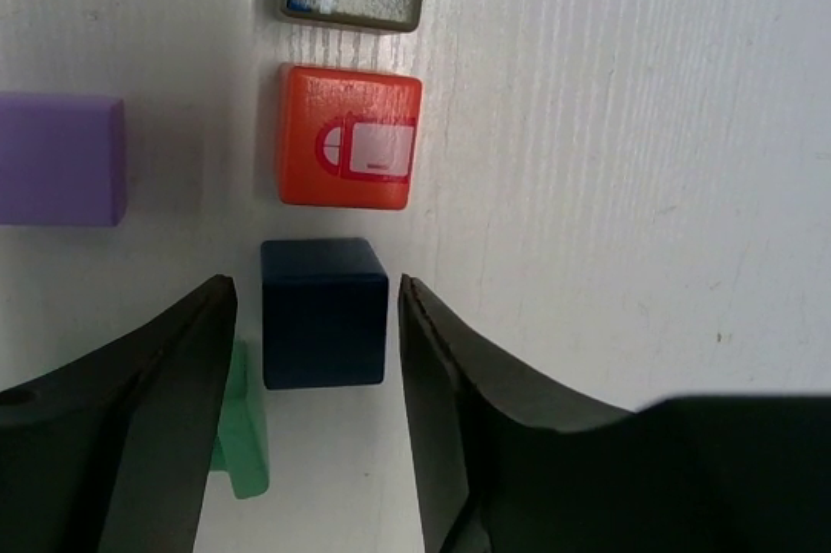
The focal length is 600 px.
Down or up in the picture: which way must the purple cube located at (52, 147) go to end up at the dark blue block located at (325, 285)?
Down.

What's the sideways direction that gets the gripper clear of the purple cube located at (52, 147)?
Right.

left or right: which way does the dark blue block located at (325, 285) go to reach the purple cube located at (52, 147)?
Left.

